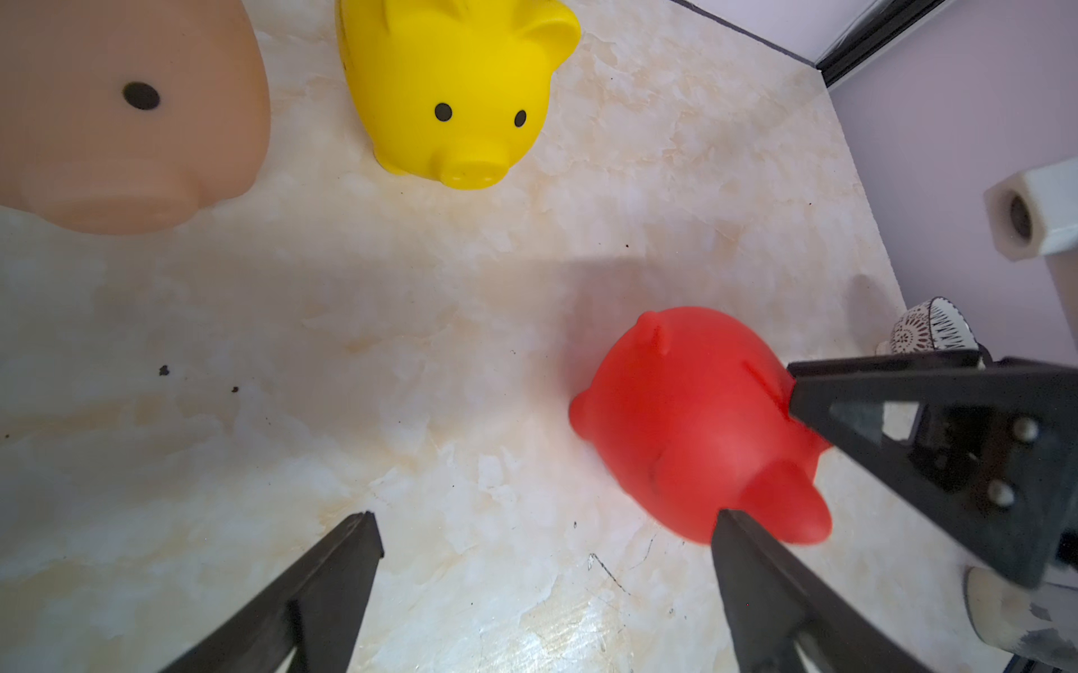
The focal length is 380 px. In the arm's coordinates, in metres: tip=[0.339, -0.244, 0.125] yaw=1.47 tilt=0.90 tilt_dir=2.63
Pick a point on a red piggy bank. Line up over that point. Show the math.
Red piggy bank: at (694, 433)
Spot straight below the gripper: (443, 499)
Gap right in the picture ≈ 0.081 m
Gap up in the picture ≈ 0.027 m
Picture right, in the arm's axes = (cos(yaw), sin(yaw)) = (cos(1.47), sin(1.47)) = (0.101, 0.995)
Picture up, in the arm's axes = (-sin(yaw), cos(yaw)) = (-0.995, 0.101)
Move = gap right * picture right + gap up * picture up = 0.081 * (0.101, 0.995) + 0.027 * (-0.995, 0.101) = (-0.019, 0.083) m
New position = tip + move = (0.339, -0.244) + (-0.019, 0.083) = (0.320, -0.161) m
Length of the move = sqrt((-0.019)^2 + 0.083^2) = 0.085 m
Lined up already (within 0.02 m)? 0.085 >= 0.02, so no
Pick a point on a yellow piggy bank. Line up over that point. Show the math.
Yellow piggy bank: at (451, 66)
Spot straight below the gripper: (443, 499)
Gap right in the picture ≈ -0.030 m, after correcting for the viewing angle (in raw pixels, the point is right of the landing spot)
Gap up in the picture ≈ 0.158 m
Picture right, in the arm's axes = (cos(yaw), sin(yaw)) = (cos(1.47), sin(1.47)) = (0.101, 0.995)
Picture up, in the arm's axes = (-sin(yaw), cos(yaw)) = (-0.995, 0.101)
Move = gap right * picture right + gap up * picture up = -0.030 * (0.101, 0.995) + 0.158 * (-0.995, 0.101) = (-0.160, -0.014) m
New position = tip + move = (0.339, -0.244) + (-0.160, -0.014) = (0.179, -0.258) m
Length of the move = sqrt((-0.160)^2 + (-0.014)^2) = 0.161 m
Lined up already (within 0.02 m)? 0.161 >= 0.02, so no
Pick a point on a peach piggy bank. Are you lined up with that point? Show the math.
Peach piggy bank: at (136, 104)
Spot straight below the gripper: (443, 499)
Gap right in the picture ≈ -0.114 m
Gap up in the picture ≈ 0.108 m
Picture right, in the arm's axes = (cos(yaw), sin(yaw)) = (cos(1.47), sin(1.47)) = (0.101, 0.995)
Picture up, in the arm's axes = (-sin(yaw), cos(yaw)) = (-0.995, 0.101)
Move = gap right * picture right + gap up * picture up = -0.114 * (0.101, 0.995) + 0.108 * (-0.995, 0.101) = (-0.119, -0.103) m
New position = tip + move = (0.339, -0.244) + (-0.119, -0.103) = (0.220, -0.347) m
Length of the move = sqrt((-0.119)^2 + (-0.103)^2) = 0.157 m
Lined up (within 0.02 m)? 0.157 >= 0.02, so no
